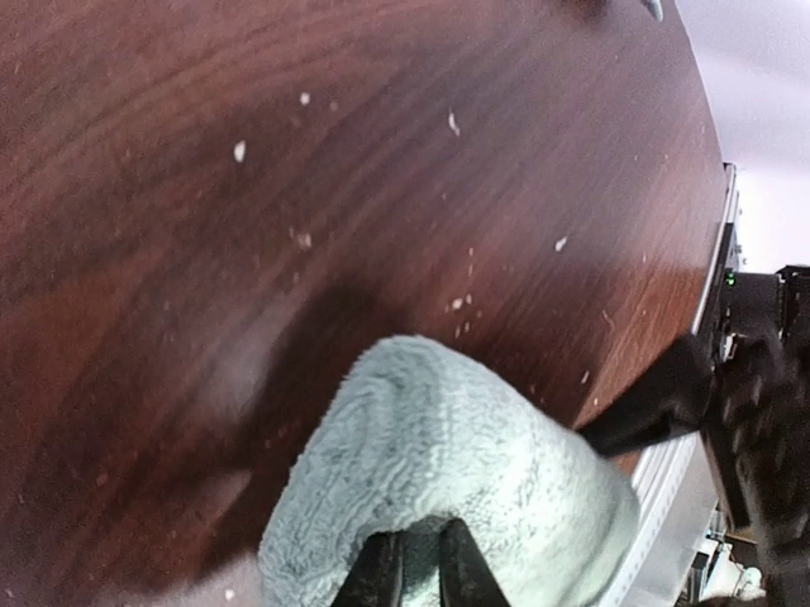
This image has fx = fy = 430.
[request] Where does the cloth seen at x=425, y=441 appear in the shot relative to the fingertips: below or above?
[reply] The cloth seen at x=425, y=441 appears above the fingertips in the shot.
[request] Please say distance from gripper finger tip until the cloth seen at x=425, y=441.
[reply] It's 33 mm.
